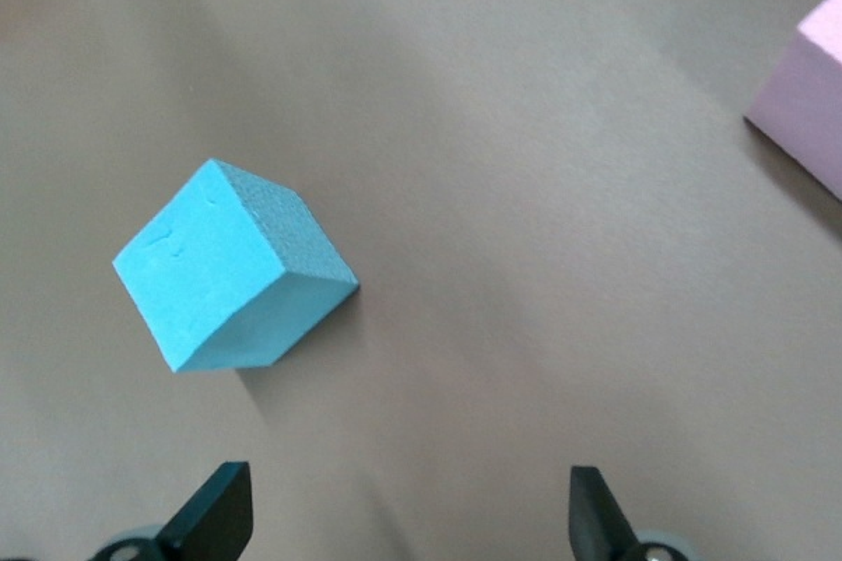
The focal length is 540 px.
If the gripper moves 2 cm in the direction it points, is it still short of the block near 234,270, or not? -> Yes
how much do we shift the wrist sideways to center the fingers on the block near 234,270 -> Roughly 7.1 cm to the left.
